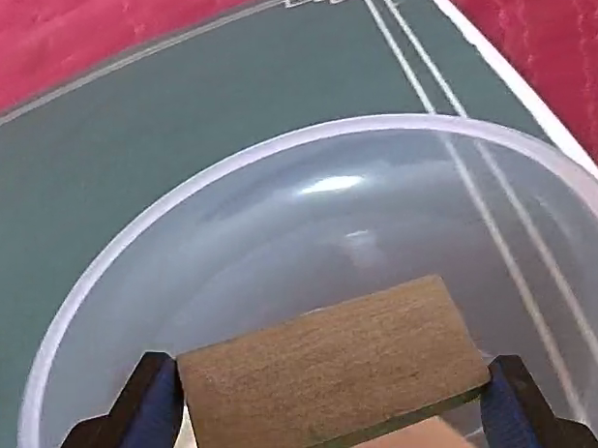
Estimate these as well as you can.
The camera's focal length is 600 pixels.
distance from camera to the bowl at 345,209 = 27 centimeters
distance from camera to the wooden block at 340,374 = 11 centimeters
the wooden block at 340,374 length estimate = 6 centimeters
